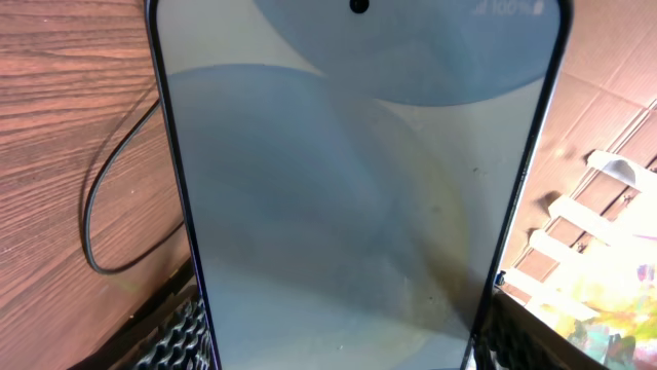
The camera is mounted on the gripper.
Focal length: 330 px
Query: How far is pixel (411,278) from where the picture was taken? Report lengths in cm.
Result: 8.1 centimetres.
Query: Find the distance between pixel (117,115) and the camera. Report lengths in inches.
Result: 10.2 inches.
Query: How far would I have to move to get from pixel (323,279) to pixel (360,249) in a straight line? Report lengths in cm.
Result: 1.3 centimetres.
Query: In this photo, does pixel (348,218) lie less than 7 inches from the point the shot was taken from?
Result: Yep.
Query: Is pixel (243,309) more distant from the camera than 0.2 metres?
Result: Nope.
